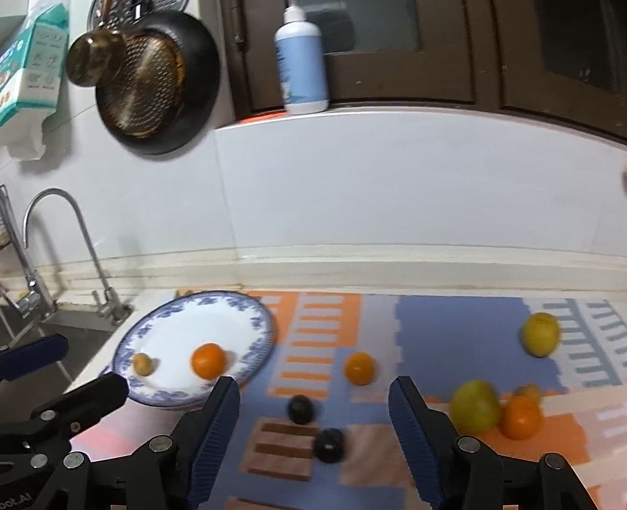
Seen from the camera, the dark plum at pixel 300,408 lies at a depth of 250 millimeters.
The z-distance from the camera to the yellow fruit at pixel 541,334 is 268 millimeters.
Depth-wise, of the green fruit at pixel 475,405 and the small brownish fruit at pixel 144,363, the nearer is the green fruit.
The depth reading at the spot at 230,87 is 432 millimeters.
